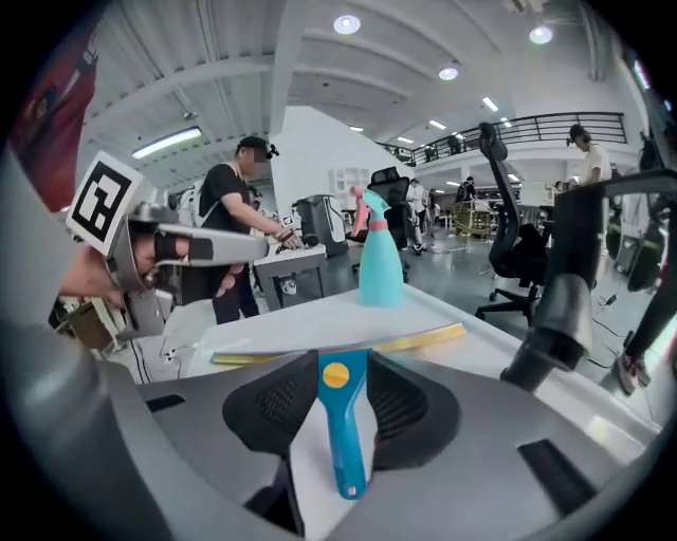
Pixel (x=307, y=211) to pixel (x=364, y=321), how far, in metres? Roughly 2.572 metres.
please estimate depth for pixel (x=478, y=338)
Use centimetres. Approximately 16.9 centimetres.
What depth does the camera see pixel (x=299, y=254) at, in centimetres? Approximately 91.2 centimetres.
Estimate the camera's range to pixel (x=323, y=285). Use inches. I'd estimate 40.9 inches.
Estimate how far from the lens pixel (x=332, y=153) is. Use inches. Looks like 131.7 inches.
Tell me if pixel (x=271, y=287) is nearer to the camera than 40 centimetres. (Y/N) N
